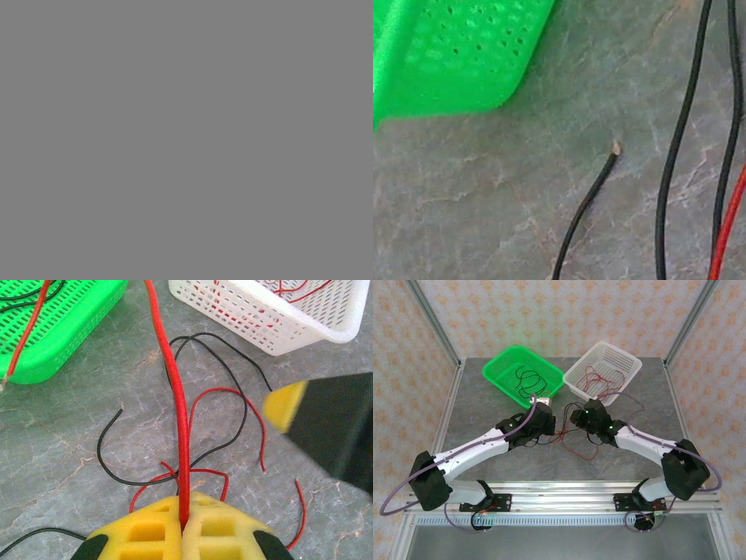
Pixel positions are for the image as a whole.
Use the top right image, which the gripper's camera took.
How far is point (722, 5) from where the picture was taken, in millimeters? 217
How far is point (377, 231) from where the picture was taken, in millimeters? 429
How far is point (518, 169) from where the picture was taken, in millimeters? 311
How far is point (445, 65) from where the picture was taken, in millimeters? 259
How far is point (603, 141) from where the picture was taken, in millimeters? 262
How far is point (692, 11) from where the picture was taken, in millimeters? 229
